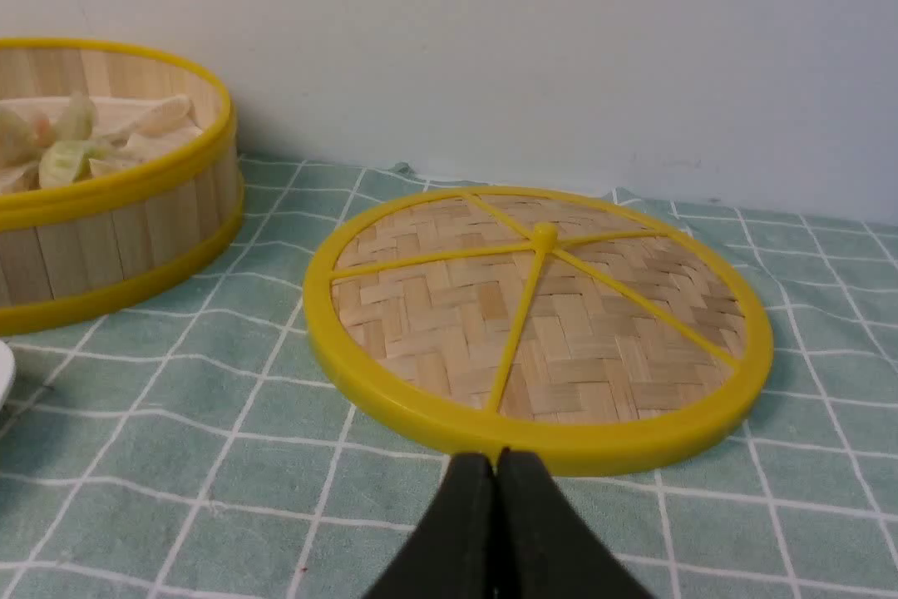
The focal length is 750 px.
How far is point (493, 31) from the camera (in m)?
0.516
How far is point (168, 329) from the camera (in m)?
0.392
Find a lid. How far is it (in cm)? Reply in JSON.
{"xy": [538, 333], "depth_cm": 36.8}
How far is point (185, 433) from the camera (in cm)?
33.2
